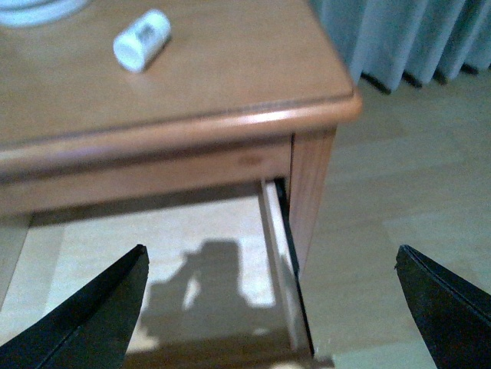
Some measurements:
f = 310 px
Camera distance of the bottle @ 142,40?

25.9 cm

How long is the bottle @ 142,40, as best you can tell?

6.4 cm

